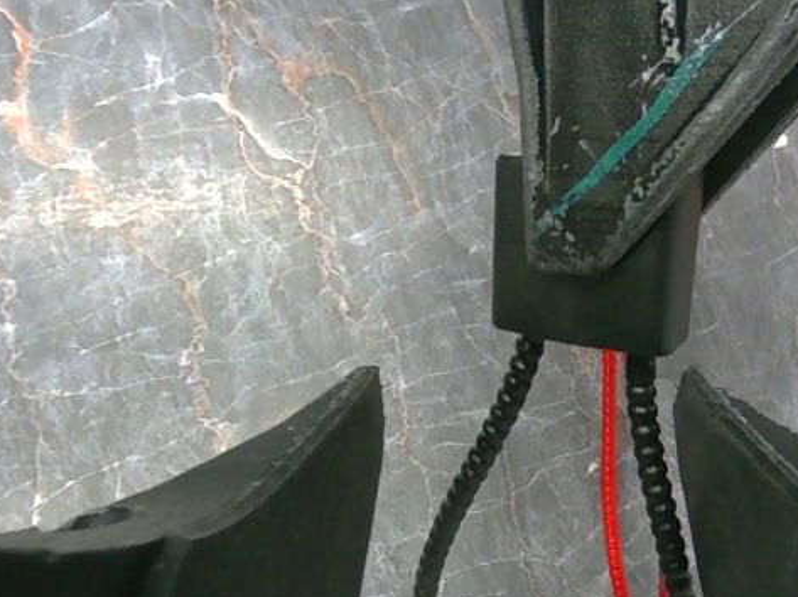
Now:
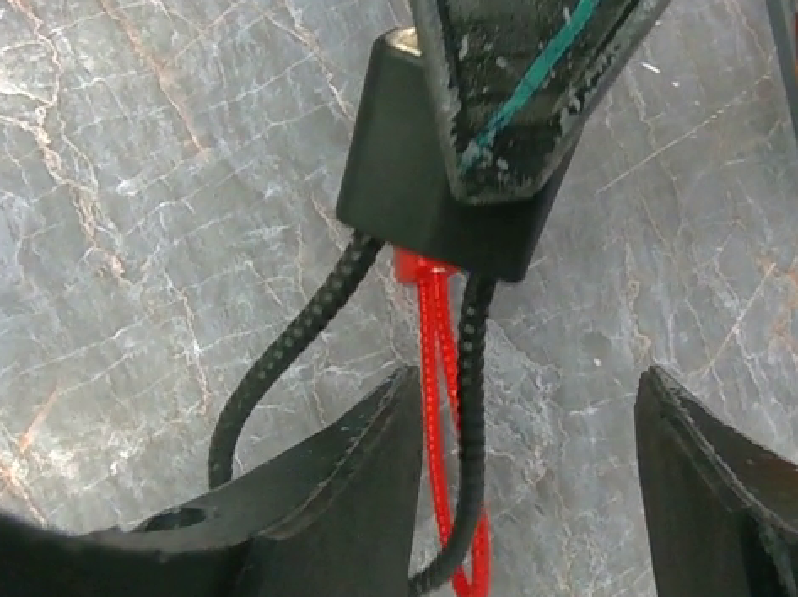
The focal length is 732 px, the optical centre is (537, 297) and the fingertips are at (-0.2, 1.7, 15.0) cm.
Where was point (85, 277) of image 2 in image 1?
[317, 312]
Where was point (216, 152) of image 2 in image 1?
[433, 212]
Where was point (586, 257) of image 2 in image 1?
[756, 325]
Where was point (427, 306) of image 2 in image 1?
[608, 360]
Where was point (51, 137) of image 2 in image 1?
[305, 194]
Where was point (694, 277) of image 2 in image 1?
out of view
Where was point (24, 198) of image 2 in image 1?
[279, 242]
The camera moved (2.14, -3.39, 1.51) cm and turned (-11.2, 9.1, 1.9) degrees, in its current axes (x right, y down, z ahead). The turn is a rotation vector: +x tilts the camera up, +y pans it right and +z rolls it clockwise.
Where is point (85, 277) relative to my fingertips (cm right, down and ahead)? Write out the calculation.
In image 1: (317, 312)
Lens distortion: small
With the camera's turn undone = (317, 312) rotated by (11.2, -9.1, -1.9) degrees = (176, 174)
Parallax in y = 174 - 277 = -103 px
Pixels from centre = 174 - 297 = -123 px
Depth = (focal length * move down - pixels from centre * move ahead) / parallax = (732 * (-3.39) - (-123) * 1.51) / (-103) = (-2481.48 - (-185.73)) / (-103) = -2295.75 / (-103) = 22.3 cm
Right of the camera: about -14.0 cm
Down from the camera: about -0.6 cm
Offset = (right, down, depth) - fingertips = (-14.0, -0.6, 22.3) - (-0.2, 1.7, 15.0) = (-13.8, -2.3, 7.3) cm
Between the fingers? no
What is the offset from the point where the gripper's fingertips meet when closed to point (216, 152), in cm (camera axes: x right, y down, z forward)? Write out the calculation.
In image 1: (433, 212)
Lens distortion: small
With the camera's turn undone = (433, 212) rotated by (11.2, -9.1, -1.9) degrees = (297, 61)
Parallax in y = 61 - 152 = -91 px
Pixels from centre = 61 - 297 = -236 px
Depth = (focal length * move down - pixels from centre * move ahead) / parallax = (732 * (-3.39) - (-236) * 1.51) / (-91) = (-2481.48 - (-356.36)) / (-91) = -2125.12 / (-91) = 23.4 cm
Right of the camera = (x - centre x) * depth / focal length = (216 - 537) * 23.4 / 732 = -10.3 cm
Down from the camera = (y - centre y) * depth / focal length = (152 - 297) * 23.4 / 732 = -4.6 cm
Offset = (right, down, depth) - fingertips = (-10.3, -4.6, 23.4) - (-0.2, 1.7, 15.0) = (-10.1, -6.3, 8.4) cm
Between the fingers? no
